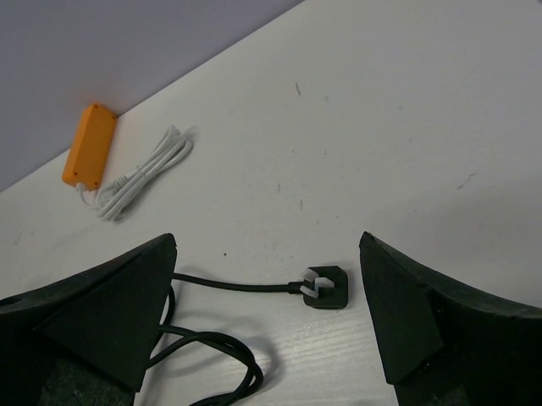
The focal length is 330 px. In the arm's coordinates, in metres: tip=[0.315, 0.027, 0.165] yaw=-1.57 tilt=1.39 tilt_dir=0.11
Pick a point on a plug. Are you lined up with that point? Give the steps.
Plug: pixel (324, 288)
Going straight down, the gripper lands at: (370, 302)
Offset right in the picture ≈ -0.031 m
Offset up in the picture ≈ 0.012 m
Picture right, in the arm's axes = (cos(yaw), sin(yaw)) = (cos(-1.57), sin(-1.57)) = (0.001, -1.000)
Picture up, in the arm's axes = (-sin(yaw), cos(yaw)) = (1.000, 0.001)
Move = offset right · picture right + offset up · picture up = -0.031 · (0.001, -1.000) + 0.012 · (1.000, 0.001) = (0.012, 0.031) m
Goal = tip + move = (0.315, 0.027) + (0.012, 0.031) = (0.327, 0.058) m
Length of the move = √(0.012² + 0.031²) = 0.033 m
Lined up (within 0.02 m)? 0.033 ≥ 0.02, so no
